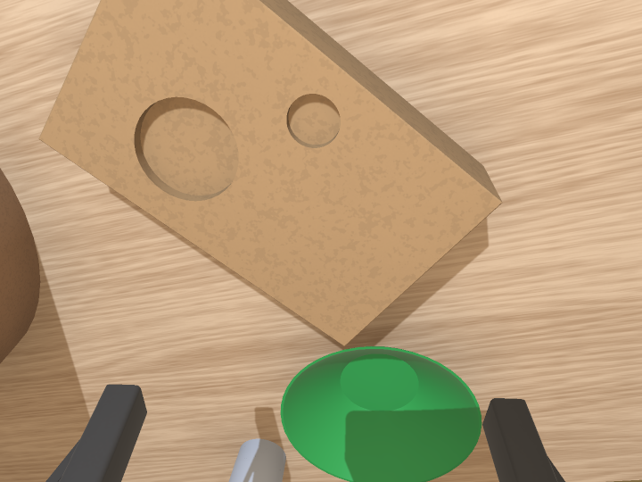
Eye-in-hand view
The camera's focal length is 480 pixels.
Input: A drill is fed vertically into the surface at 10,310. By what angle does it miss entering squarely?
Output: 86 deg.
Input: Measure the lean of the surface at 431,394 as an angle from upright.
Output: 47 deg.
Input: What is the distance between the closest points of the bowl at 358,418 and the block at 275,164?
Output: 0.7 centimeters.
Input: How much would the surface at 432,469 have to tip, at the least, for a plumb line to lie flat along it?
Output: 39 deg.
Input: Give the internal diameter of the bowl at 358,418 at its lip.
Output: 9.2 centimeters.
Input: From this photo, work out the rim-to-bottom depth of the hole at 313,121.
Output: 0.4 centimeters.
